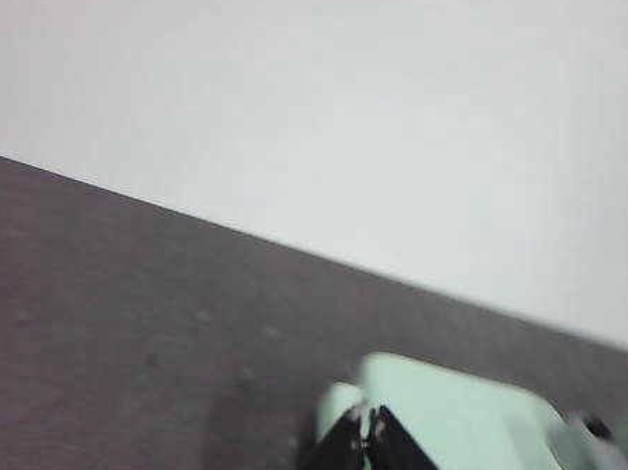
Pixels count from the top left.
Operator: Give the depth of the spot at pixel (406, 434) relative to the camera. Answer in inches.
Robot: 4
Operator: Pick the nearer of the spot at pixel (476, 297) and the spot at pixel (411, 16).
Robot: spot at pixel (411, 16)
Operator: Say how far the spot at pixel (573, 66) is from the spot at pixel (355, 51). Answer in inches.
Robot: 9
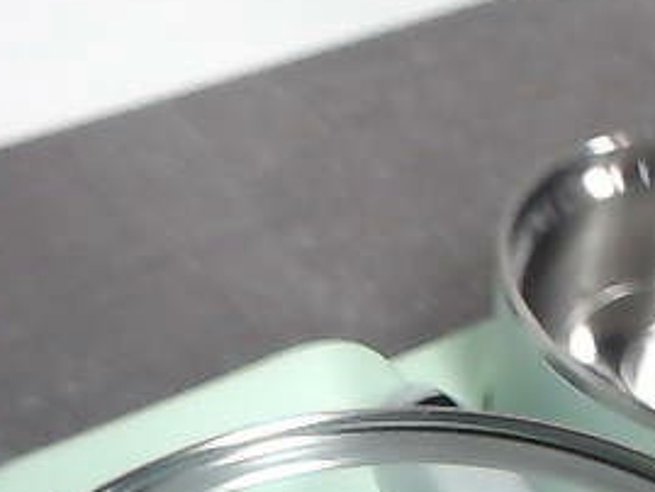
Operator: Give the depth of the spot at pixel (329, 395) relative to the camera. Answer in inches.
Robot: 16
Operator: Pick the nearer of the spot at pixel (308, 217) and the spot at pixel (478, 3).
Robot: spot at pixel (308, 217)
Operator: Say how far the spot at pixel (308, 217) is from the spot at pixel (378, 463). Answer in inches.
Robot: 17
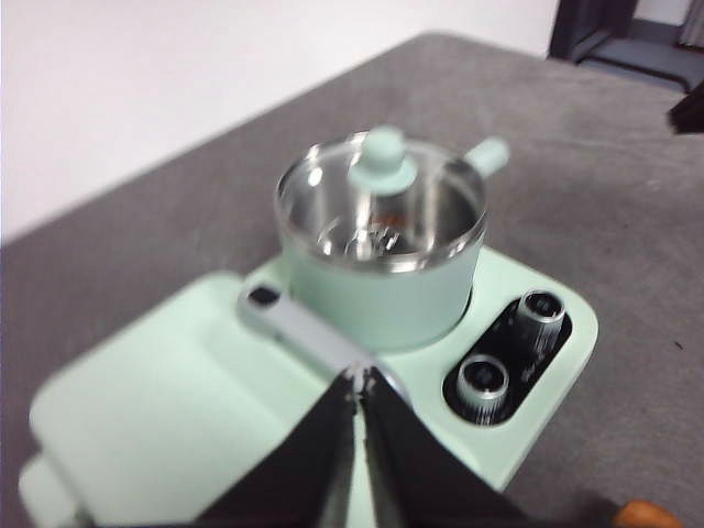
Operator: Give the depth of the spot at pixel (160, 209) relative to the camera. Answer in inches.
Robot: 24
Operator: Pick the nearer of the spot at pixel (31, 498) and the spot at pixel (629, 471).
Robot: spot at pixel (31, 498)
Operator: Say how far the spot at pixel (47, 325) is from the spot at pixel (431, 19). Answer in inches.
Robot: 35
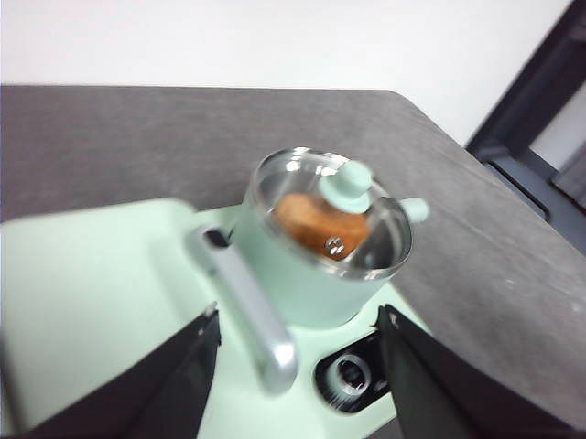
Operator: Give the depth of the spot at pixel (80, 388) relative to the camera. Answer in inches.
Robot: 10
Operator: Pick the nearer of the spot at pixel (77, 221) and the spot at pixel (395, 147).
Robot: spot at pixel (77, 221)
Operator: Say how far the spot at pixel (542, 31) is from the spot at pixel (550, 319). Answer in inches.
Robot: 41
